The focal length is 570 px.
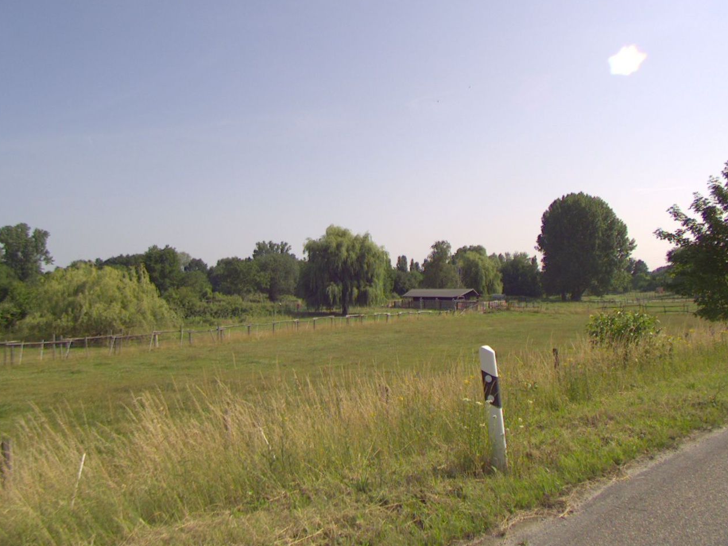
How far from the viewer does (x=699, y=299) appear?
23.8 metres

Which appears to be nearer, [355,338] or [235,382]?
[235,382]

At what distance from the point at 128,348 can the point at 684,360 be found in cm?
3400

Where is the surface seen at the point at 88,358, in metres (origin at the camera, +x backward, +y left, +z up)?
(-31.67, 16.00, -4.77)

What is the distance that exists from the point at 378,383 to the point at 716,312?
13117 mm

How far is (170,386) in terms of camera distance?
19.6 m

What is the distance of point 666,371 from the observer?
11.2 m

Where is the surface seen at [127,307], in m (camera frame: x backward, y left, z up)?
(-41.90, 18.03, -2.51)

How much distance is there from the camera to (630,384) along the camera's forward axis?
32.2 ft

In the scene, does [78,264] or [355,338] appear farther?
[78,264]

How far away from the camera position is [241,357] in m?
31.3

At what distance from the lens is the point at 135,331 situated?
1605 inches

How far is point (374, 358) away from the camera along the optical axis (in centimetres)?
2993

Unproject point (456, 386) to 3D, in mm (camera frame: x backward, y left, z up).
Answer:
(-18343, -2879, -3476)

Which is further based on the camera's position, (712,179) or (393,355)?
(393,355)

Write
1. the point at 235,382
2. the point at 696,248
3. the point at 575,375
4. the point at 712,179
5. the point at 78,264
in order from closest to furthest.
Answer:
the point at 575,375
the point at 235,382
the point at 696,248
the point at 712,179
the point at 78,264

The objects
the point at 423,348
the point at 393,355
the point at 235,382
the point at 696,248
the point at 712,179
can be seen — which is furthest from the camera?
the point at 423,348

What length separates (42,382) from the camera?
874 inches

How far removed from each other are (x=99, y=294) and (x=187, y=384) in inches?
1113

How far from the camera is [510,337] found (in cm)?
4073

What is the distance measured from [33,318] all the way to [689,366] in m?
41.9

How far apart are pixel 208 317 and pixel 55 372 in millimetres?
38665

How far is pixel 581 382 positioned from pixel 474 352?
2428cm
